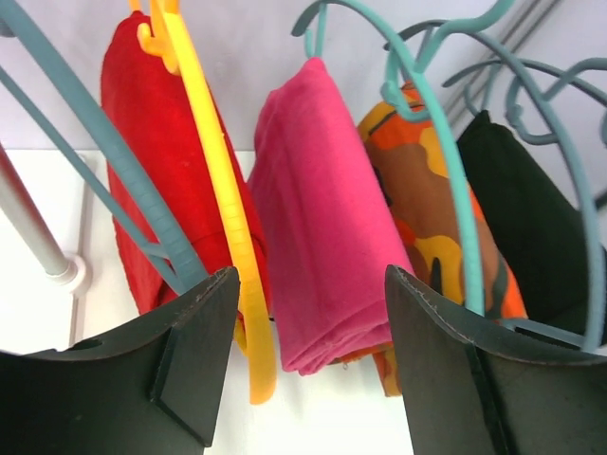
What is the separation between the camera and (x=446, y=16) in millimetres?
503

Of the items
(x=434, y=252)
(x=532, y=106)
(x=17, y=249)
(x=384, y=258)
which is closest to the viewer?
(x=384, y=258)

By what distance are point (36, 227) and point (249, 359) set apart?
285 mm

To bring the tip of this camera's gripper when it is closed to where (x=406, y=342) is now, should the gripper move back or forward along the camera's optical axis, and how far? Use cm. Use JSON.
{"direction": "back", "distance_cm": 3.5}

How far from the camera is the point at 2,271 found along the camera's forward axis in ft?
1.471

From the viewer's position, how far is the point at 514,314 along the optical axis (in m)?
0.261

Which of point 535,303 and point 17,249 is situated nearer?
point 535,303

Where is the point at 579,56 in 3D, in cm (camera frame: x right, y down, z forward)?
(36.4, -23.1, 49.4)

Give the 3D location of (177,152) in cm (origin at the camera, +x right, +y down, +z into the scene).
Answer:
(-8.4, -4.9, 23.7)

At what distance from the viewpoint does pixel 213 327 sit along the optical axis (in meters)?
0.113

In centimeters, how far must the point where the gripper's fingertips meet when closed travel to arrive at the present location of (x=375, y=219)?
12.8

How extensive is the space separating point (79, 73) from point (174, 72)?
36.0 centimetres

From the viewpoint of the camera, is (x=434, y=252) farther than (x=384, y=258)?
Yes

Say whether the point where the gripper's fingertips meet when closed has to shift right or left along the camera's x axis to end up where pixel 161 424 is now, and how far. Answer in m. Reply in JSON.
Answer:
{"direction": "left", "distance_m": 0.032}

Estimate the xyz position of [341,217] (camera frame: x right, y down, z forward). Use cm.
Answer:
(2.5, -0.8, 27.8)

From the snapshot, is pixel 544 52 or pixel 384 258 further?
pixel 544 52

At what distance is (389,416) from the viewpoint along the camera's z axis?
0.500 metres

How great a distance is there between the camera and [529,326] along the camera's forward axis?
0.829 ft

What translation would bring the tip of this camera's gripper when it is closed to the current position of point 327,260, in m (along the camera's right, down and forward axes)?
(0.014, 0.006, 0.141)

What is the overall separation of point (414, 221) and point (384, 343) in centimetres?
12.3

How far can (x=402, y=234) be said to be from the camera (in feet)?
1.069

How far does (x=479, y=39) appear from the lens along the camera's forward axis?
301 millimetres

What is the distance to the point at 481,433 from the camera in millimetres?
66

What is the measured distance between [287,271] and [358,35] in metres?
0.348

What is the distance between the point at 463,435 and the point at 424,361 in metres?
0.024

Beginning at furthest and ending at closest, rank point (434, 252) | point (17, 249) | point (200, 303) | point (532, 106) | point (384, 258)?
1. point (532, 106)
2. point (17, 249)
3. point (434, 252)
4. point (384, 258)
5. point (200, 303)

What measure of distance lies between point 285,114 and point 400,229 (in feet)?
0.530
